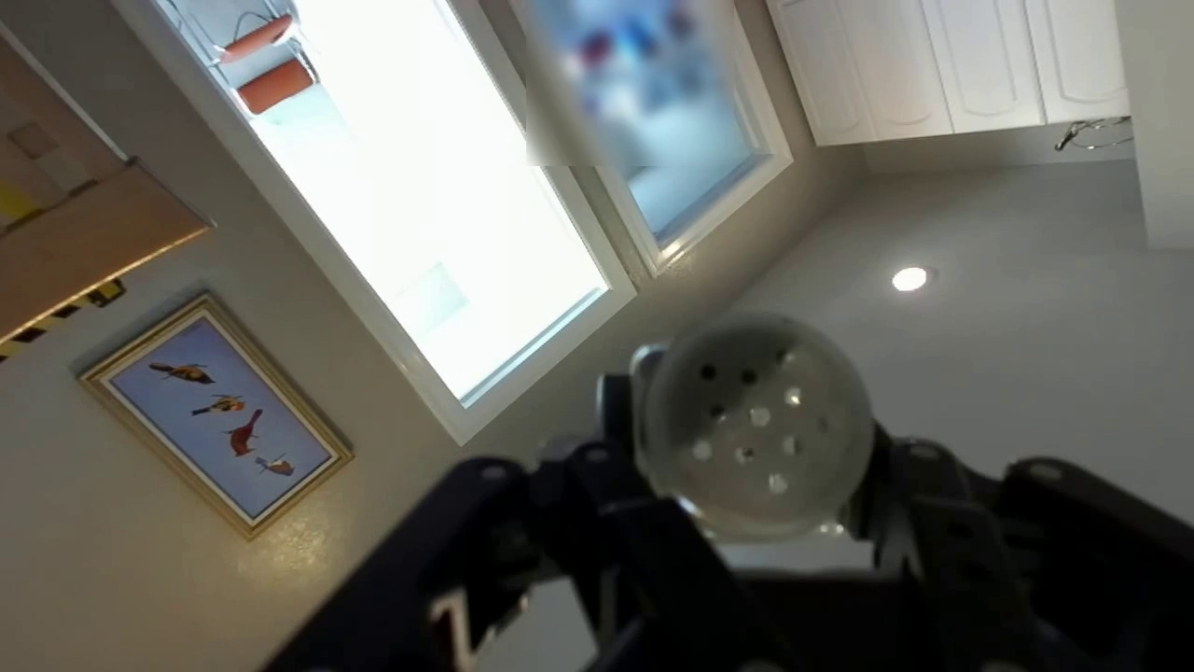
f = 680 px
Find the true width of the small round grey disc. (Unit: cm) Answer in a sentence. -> For the small round grey disc, the width is 4.6 centimeters.
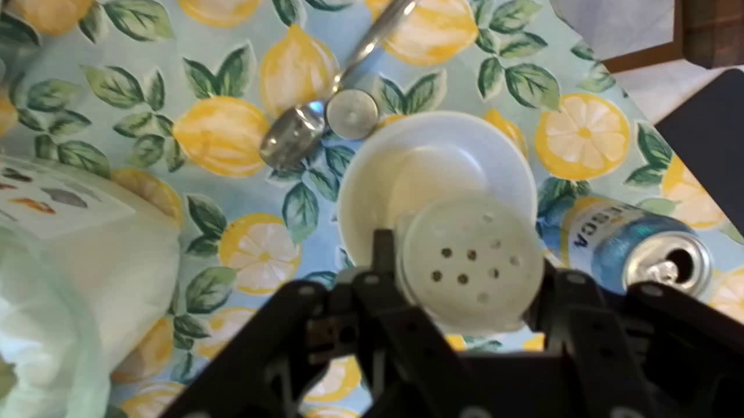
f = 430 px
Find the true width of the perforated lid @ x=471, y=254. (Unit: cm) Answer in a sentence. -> For the perforated lid @ x=471, y=254, the width is 3.9 centimeters.
